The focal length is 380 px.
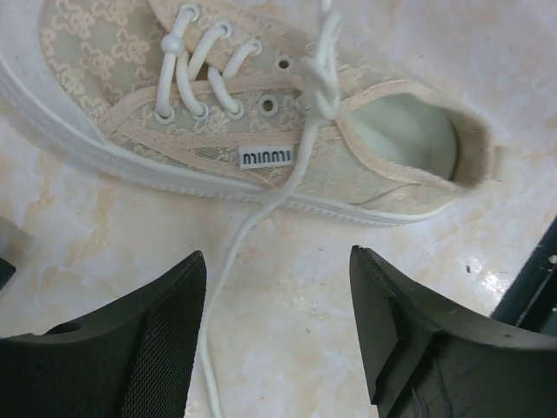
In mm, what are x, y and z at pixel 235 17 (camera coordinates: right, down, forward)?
(-19, -87, 170)

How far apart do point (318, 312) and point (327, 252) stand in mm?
39

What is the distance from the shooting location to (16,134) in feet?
0.650

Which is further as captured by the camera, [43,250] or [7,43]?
[43,250]

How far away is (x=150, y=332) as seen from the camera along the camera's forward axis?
79mm

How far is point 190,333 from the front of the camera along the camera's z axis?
0.113 metres

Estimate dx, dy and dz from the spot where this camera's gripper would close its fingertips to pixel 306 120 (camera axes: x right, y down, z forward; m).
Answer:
(0.010, -0.056, 0.005)

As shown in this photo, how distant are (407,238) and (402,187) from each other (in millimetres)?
90

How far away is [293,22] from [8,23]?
0.146m

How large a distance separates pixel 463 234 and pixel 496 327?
197mm

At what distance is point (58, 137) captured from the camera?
17.2 centimetres

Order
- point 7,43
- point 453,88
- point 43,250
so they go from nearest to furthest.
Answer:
point 7,43
point 43,250
point 453,88

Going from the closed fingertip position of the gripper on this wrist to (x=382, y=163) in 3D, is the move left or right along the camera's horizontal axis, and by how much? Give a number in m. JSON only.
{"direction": "right", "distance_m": 0.043}

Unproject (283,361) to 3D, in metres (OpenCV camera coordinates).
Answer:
(0.003, 0.096, 0.235)

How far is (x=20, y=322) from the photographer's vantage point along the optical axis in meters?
0.202

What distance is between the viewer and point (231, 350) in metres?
0.227

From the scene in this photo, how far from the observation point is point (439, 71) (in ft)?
0.821

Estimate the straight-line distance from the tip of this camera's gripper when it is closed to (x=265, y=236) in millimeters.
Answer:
80

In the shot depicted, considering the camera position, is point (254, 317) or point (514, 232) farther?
point (514, 232)

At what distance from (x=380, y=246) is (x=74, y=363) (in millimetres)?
216

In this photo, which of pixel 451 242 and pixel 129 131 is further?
pixel 451 242

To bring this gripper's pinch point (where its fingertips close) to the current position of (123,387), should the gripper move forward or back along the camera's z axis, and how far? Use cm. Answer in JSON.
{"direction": "back", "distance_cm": 8.3}

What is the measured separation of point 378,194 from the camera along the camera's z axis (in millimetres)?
174

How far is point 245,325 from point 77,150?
13.4cm

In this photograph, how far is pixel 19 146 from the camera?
7.82 inches

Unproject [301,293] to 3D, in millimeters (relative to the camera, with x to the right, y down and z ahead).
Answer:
(15, 53, 235)

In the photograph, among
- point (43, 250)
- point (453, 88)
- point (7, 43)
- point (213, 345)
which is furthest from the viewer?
point (453, 88)
